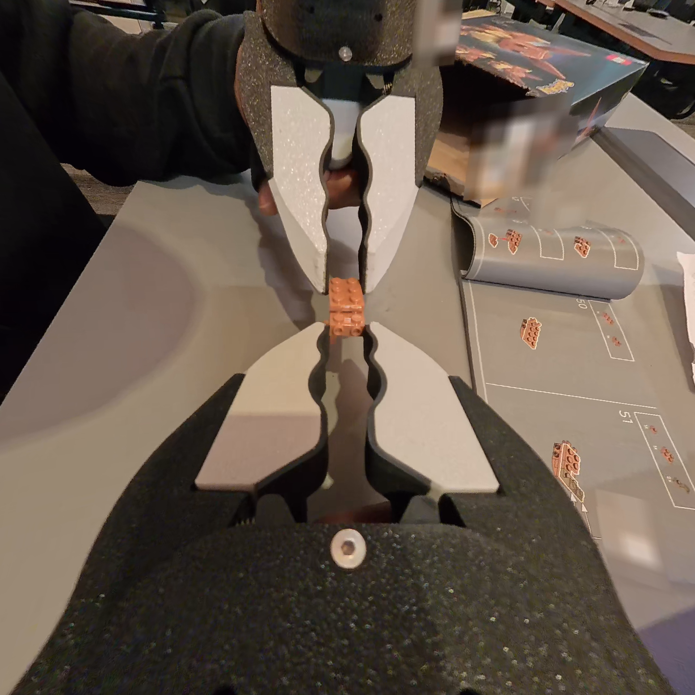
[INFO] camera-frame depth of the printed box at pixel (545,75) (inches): 12.4
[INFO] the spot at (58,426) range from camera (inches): 6.2
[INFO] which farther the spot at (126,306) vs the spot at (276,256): spot at (276,256)
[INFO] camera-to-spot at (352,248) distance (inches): 10.0
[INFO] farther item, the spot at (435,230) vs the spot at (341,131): spot at (435,230)
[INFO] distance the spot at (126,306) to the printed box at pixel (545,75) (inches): 18.3
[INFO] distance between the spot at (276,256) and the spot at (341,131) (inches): 4.3
